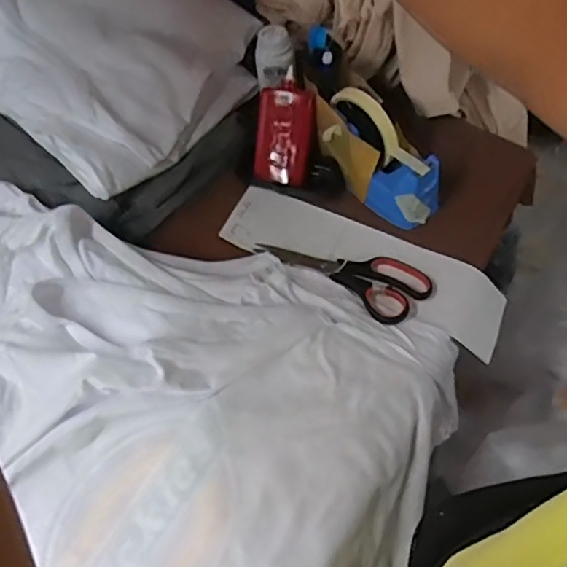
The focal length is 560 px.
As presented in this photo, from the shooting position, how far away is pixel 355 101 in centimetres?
56.8

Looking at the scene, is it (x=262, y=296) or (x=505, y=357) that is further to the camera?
(x=505, y=357)

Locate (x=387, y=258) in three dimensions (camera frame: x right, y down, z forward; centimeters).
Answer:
(10.9, -2.6, 59.0)

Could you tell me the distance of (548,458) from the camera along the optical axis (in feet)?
2.189

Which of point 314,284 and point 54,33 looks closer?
point 314,284

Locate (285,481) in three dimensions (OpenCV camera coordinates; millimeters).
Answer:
(2, 166, 472)

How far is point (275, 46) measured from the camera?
0.606 meters

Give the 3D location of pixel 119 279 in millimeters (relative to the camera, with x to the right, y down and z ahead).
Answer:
(-159, -4, 544)

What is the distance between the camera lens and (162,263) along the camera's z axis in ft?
1.853

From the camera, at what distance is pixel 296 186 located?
0.627 m

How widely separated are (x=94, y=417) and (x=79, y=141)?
0.938 feet

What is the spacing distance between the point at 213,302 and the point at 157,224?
0.141 metres

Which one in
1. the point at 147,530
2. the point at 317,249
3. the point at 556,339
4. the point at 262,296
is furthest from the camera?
the point at 556,339

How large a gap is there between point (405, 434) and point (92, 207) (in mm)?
384

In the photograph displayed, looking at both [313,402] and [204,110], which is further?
[204,110]

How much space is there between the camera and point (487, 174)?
2.228 ft

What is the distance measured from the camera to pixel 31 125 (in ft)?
2.019

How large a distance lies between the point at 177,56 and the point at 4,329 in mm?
337

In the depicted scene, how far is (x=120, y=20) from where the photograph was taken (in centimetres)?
62.4

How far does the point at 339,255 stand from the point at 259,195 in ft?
0.380

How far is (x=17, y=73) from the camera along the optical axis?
0.630m

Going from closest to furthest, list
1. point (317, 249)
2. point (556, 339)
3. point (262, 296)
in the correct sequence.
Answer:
point (262, 296), point (317, 249), point (556, 339)

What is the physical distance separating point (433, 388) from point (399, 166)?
22.6cm
